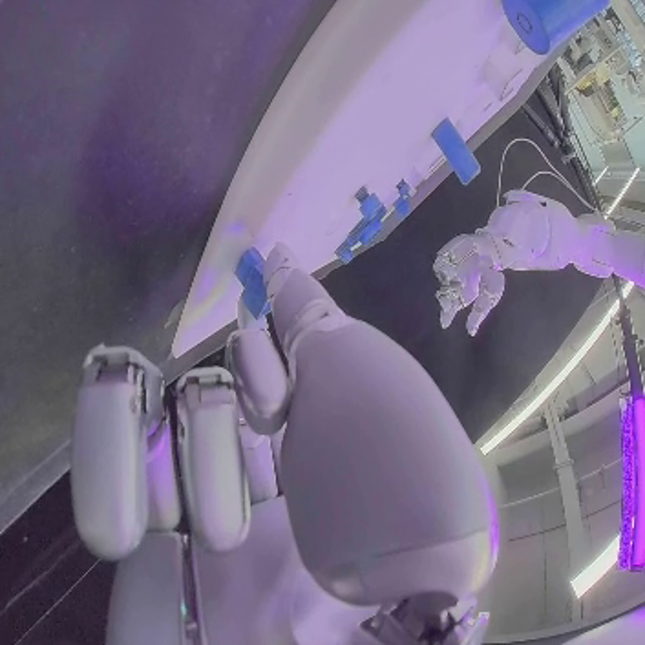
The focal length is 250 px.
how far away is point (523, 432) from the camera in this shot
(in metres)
Approx. 2.133 metres.
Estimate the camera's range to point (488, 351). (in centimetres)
Approx. 113.4 centimetres.
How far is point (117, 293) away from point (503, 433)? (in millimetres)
Approx. 2985 millimetres.
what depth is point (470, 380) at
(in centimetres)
Approx. 117.2 centimetres.
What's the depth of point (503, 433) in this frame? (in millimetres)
Approx. 2086 millimetres.
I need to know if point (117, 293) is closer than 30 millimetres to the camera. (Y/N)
N.
